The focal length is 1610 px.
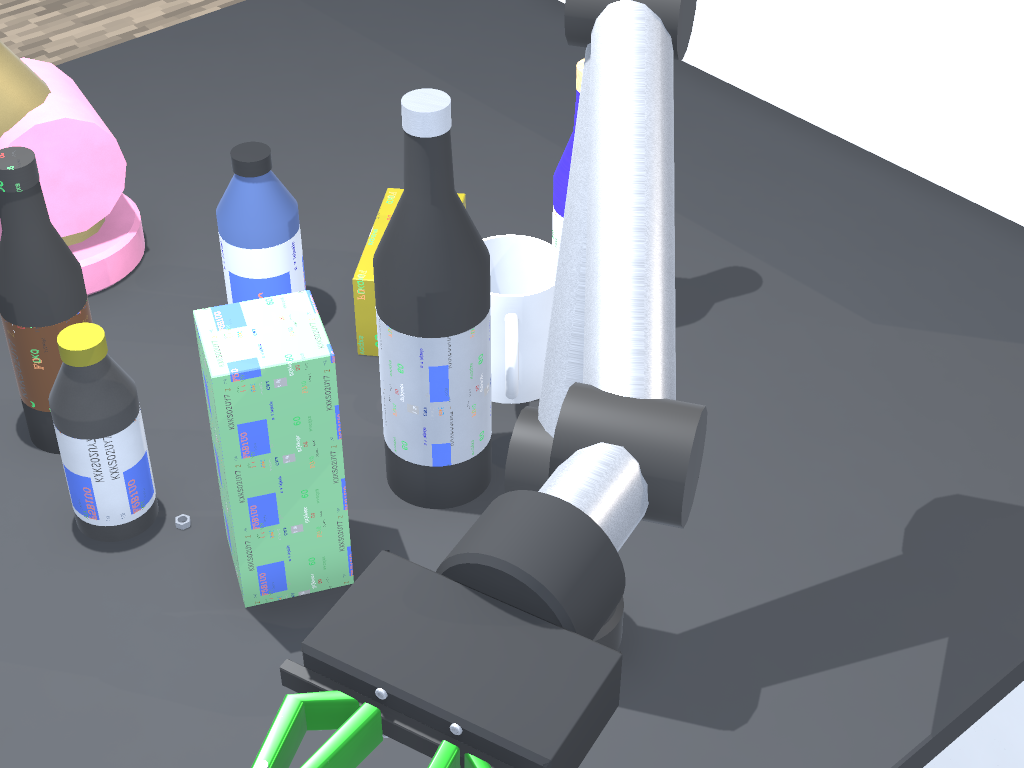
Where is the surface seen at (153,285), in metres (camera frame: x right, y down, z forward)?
(-0.299, -0.082, 1.341)

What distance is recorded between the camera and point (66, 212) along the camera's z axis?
1.287 m

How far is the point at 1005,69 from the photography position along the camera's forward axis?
1359 mm

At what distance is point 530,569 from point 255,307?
398mm

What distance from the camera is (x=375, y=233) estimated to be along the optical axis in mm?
1270

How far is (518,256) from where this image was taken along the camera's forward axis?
1231 millimetres

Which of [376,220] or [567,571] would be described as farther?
[376,220]

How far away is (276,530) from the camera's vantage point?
3.350 ft

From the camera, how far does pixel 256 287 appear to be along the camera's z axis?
1.231 meters

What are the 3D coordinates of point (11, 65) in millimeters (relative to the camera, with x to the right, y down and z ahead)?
(-385, -245, 1236)

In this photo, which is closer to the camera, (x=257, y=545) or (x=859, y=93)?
(x=257, y=545)

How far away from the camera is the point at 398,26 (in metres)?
1.717

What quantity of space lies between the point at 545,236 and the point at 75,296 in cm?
44.6

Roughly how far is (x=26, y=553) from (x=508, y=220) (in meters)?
0.530

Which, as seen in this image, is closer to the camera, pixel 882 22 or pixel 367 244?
pixel 367 244

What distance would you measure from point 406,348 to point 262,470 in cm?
12.7

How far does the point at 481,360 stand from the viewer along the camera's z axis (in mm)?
1068
